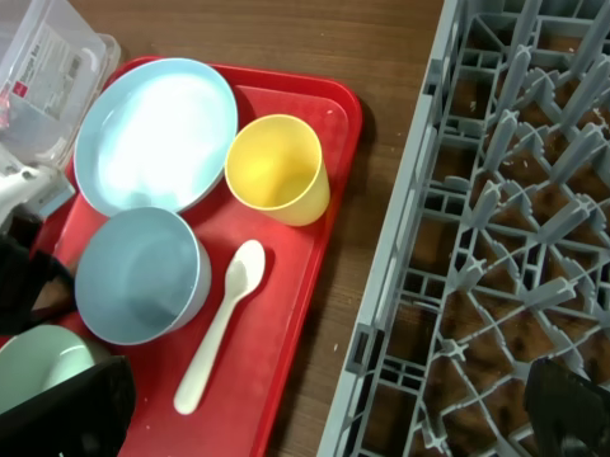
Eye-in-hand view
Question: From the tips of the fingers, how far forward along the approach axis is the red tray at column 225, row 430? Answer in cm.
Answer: About 16 cm.

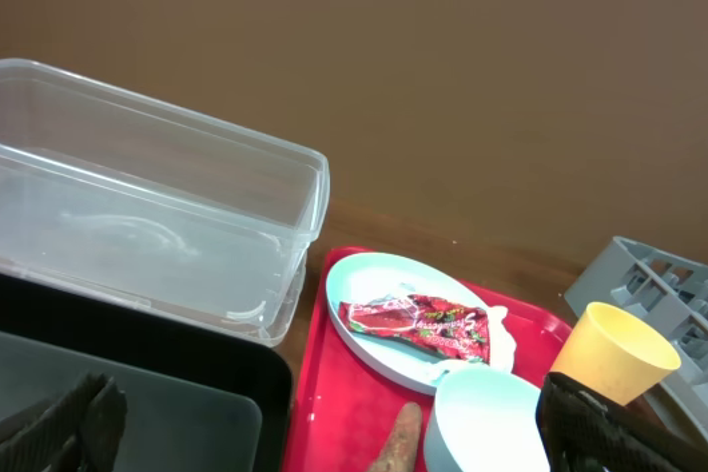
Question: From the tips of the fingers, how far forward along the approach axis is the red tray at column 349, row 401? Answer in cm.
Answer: About 16 cm.

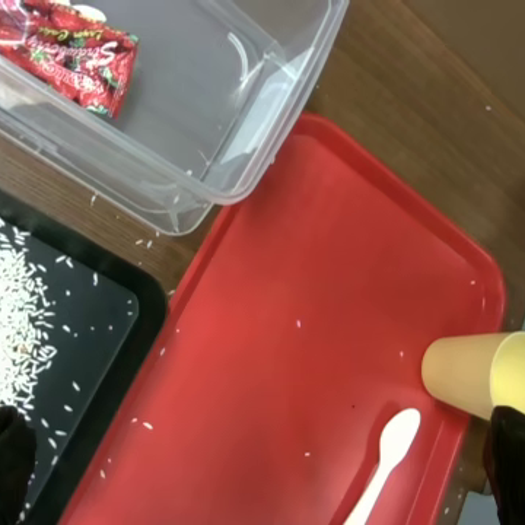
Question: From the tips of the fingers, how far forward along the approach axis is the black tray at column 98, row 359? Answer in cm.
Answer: About 18 cm.

